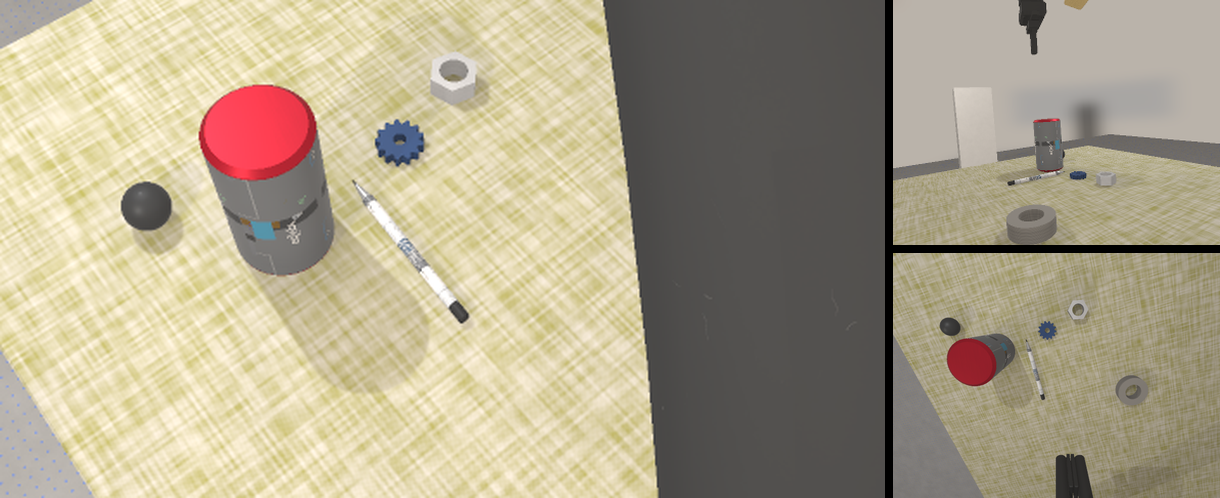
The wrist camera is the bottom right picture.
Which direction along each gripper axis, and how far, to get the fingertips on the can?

left by 0.109 m; up by 0.047 m; forward by 0.127 m

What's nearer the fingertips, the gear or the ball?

the gear

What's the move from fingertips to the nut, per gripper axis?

right by 0.040 m; up by 0.121 m; forward by 0.232 m

